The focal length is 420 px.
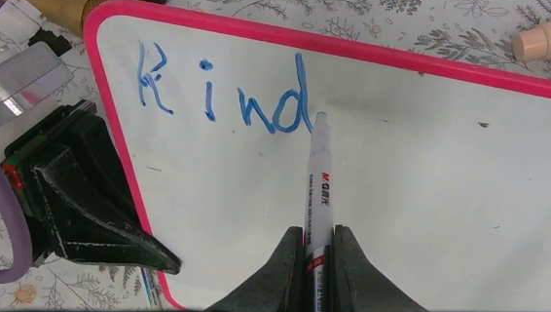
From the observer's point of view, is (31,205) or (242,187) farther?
(31,205)

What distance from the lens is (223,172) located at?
0.24 meters

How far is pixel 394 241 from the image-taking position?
24.3 centimetres

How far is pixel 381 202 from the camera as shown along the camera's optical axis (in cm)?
22.6

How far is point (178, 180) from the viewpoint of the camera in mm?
261

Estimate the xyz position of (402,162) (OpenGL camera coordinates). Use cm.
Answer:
(6.4, -0.3, -20.5)

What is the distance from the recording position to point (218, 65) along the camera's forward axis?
200 mm

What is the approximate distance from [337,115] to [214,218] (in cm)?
11.9

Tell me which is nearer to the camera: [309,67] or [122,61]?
[309,67]

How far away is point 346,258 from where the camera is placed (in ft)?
0.36

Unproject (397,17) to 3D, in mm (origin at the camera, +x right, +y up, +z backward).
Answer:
(115, 130, -392)

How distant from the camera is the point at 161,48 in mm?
203

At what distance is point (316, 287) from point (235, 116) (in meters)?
0.13

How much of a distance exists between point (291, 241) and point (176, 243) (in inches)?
7.78

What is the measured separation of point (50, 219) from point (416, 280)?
24.1 centimetres

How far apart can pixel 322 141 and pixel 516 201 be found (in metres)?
0.11

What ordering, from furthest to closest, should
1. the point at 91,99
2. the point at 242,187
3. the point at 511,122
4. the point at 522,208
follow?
the point at 91,99, the point at 242,187, the point at 522,208, the point at 511,122

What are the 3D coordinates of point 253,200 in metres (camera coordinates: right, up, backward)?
(-0.012, -0.027, -0.253)

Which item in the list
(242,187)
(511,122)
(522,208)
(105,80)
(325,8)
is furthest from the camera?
(325,8)

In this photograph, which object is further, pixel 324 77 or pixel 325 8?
pixel 325 8

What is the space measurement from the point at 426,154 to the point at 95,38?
16.6 centimetres

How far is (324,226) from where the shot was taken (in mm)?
127

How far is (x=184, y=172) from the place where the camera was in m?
0.25
